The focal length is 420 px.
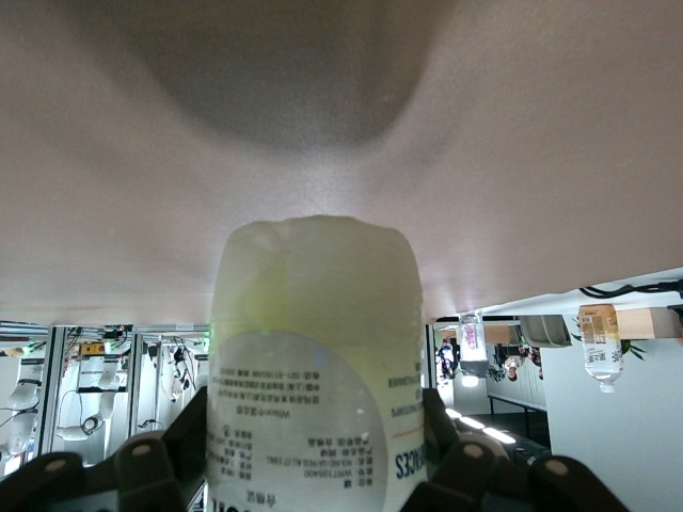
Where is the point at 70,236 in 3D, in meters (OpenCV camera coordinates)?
(-0.185, -0.016, 0.278)

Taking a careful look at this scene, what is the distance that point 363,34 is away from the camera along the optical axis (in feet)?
0.340

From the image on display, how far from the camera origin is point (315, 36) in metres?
0.104

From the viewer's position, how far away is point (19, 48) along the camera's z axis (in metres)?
0.106

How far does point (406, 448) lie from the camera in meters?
0.121

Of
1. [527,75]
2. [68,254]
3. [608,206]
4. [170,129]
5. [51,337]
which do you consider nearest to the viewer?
[527,75]

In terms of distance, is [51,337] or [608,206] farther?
[51,337]

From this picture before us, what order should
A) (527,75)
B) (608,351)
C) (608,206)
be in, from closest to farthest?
(527,75)
(608,206)
(608,351)

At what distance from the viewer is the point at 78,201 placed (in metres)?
0.213

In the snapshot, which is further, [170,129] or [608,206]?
[608,206]

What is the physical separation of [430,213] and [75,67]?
0.185 metres

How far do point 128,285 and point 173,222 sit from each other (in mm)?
289

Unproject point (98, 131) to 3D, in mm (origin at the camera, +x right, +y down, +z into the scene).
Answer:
(-88, -46, 147)

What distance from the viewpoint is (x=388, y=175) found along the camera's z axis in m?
0.189

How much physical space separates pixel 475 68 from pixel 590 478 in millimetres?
111

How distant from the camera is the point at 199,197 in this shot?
0.697 ft

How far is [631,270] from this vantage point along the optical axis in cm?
46.3

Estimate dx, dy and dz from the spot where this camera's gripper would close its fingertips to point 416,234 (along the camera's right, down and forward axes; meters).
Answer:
(0.061, -0.081, 0.126)

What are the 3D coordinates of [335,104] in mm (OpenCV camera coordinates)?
(-3, -51, 133)

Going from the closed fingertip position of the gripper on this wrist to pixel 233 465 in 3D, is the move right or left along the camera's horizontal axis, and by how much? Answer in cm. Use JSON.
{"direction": "left", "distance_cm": 2.1}

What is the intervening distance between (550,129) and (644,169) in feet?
0.237

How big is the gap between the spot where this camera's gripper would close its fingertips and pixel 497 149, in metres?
0.129

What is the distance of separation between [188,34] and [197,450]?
12.2 centimetres

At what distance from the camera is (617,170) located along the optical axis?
0.189 m

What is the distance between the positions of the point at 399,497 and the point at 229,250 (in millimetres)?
90

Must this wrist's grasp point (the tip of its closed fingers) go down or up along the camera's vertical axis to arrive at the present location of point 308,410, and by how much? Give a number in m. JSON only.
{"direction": "up", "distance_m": 0.022}

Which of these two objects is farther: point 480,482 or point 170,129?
point 170,129
